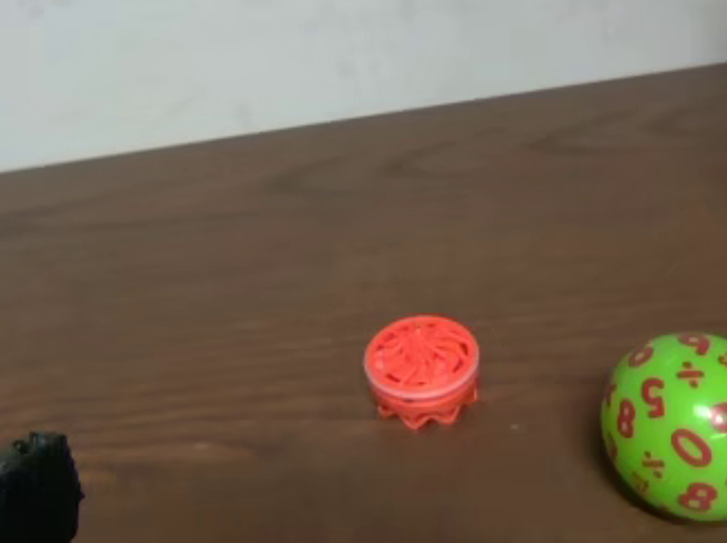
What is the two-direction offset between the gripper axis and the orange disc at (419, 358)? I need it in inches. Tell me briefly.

It's 0.2 in right and 5.0 in down.

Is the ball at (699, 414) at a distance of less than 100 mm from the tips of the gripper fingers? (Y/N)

N

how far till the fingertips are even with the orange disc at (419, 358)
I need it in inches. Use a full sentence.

The remaining forward travel before the fingers are even with the orange disc at (419, 358) is 7.6 in.

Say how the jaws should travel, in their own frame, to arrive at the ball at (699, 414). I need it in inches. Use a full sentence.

The gripper should go 3.7 in right, 3.5 in down and 4.4 in forward.

